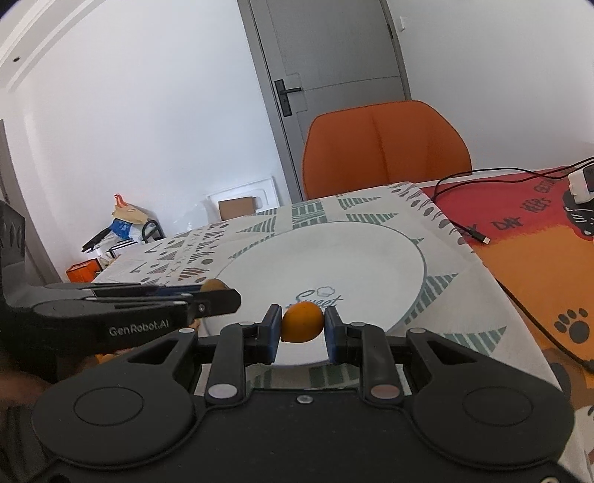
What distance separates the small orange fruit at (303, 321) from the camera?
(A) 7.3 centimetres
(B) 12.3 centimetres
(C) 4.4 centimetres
(B) 12.3 centimetres
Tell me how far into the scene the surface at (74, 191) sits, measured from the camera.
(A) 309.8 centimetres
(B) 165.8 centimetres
(B) 165.8 centimetres
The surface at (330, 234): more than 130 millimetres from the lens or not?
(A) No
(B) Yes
(B) Yes
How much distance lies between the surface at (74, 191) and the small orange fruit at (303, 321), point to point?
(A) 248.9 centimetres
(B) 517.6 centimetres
(A) 248.9 centimetres
